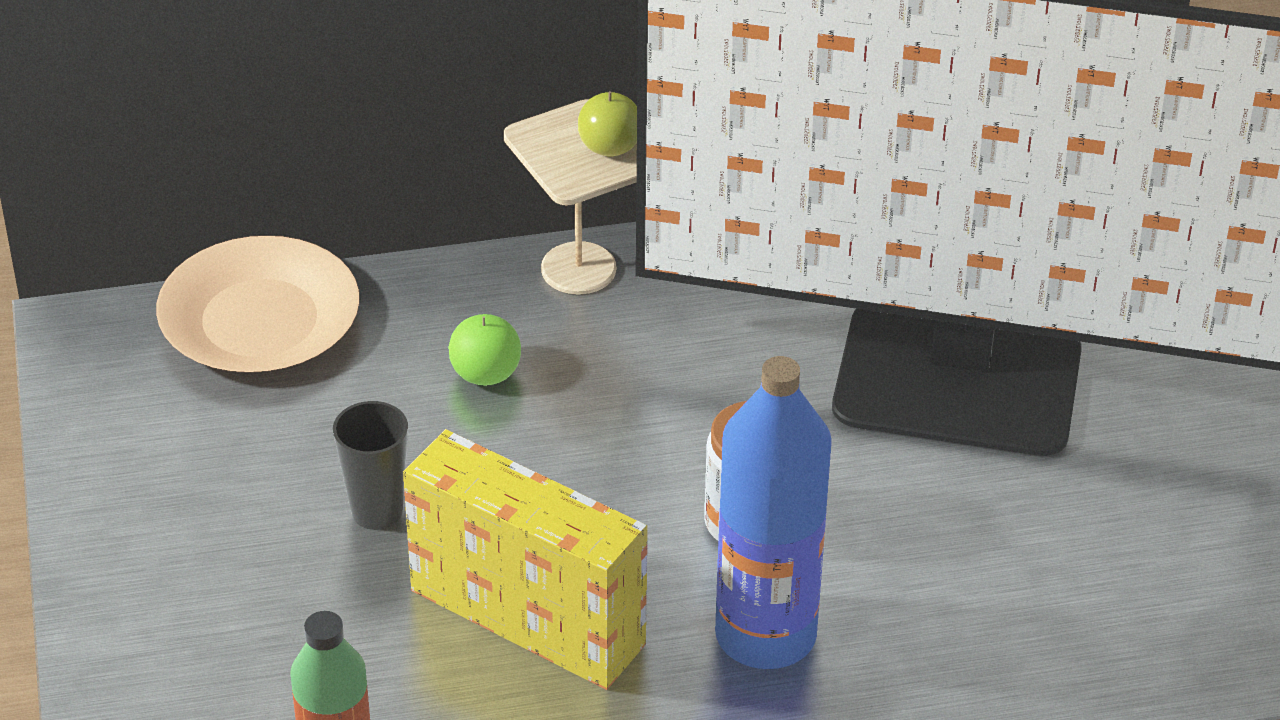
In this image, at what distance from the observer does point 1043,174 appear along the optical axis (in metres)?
2.53

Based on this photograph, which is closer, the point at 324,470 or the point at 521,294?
the point at 324,470

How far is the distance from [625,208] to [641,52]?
64.8 centimetres

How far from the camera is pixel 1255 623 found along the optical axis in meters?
2.51

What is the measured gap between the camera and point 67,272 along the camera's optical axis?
3076mm

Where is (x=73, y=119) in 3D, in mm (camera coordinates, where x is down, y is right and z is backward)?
(-244, -575, -2941)

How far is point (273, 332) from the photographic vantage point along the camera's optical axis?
275.8 centimetres

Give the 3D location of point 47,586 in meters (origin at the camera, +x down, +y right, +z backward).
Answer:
(0.198, -0.517, -2.526)

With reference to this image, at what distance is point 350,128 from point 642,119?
0.53 metres

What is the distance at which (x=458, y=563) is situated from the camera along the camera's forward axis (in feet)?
8.06

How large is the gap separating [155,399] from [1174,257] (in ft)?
3.09

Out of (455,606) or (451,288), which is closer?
(455,606)

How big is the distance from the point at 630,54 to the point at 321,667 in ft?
3.20

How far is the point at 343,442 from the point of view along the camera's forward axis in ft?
8.36

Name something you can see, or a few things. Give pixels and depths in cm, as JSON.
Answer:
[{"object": "plate", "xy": [257, 303], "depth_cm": 278.8}, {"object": "cup", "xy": [373, 461], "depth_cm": 250.7}]

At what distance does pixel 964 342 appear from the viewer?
2.70m

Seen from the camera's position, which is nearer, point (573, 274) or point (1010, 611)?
point (1010, 611)

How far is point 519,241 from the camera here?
2.86m
